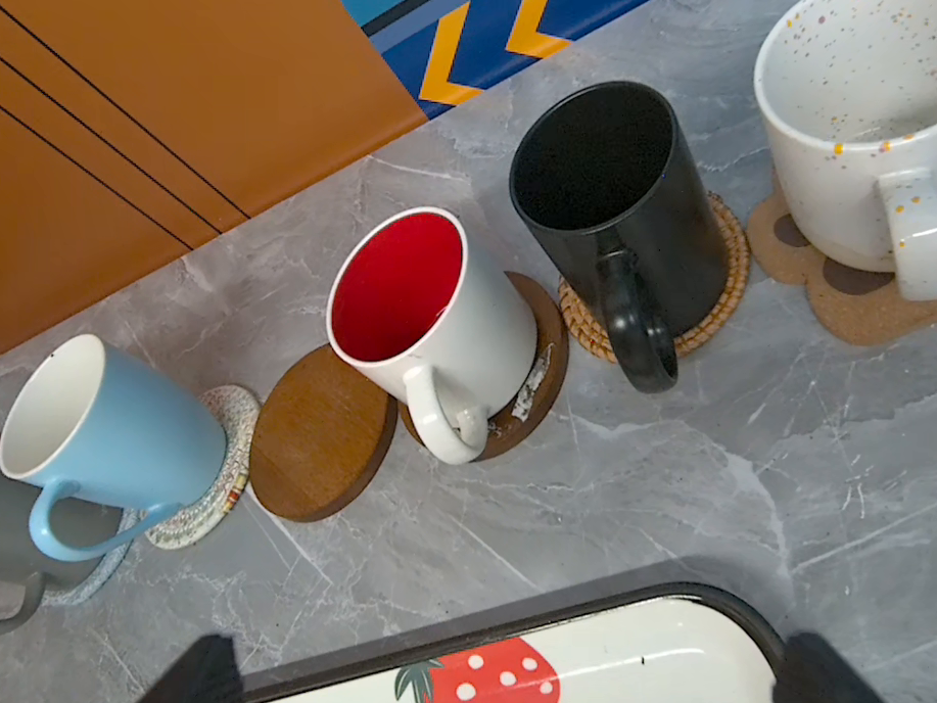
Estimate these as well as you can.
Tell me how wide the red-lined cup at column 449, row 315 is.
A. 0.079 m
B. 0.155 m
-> A
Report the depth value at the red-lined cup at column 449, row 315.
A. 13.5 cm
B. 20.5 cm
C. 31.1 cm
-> C
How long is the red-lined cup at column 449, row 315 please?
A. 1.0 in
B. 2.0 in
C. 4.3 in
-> C
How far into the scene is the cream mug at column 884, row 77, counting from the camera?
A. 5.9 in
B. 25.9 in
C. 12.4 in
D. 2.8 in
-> C
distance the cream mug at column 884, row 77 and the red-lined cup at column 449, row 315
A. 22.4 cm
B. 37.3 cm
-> A
